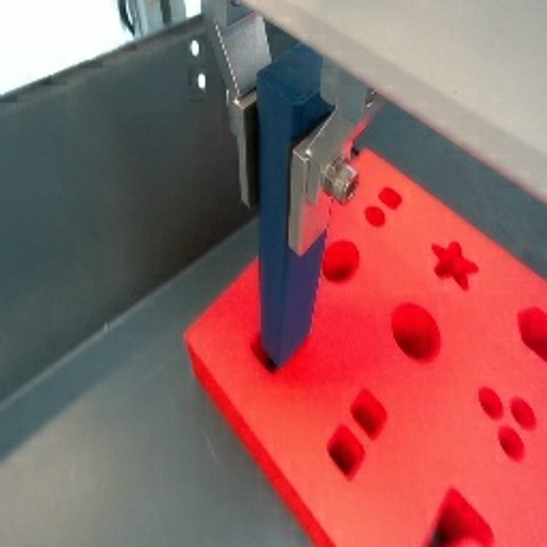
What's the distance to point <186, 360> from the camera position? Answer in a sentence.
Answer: The distance from the camera to point <186, 360> is 28.0 centimetres.
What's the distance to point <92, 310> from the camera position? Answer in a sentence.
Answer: The distance from the camera to point <92, 310> is 27.7 centimetres.
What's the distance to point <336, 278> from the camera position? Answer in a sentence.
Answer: The distance from the camera to point <336, 278> is 30.0 centimetres.
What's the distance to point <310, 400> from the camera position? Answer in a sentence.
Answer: The distance from the camera to point <310, 400> is 21.6 centimetres.
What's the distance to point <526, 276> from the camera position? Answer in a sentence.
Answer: The distance from the camera to point <526, 276> is 26.7 centimetres.
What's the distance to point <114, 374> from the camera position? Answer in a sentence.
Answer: The distance from the camera to point <114, 374> is 27.1 centimetres.
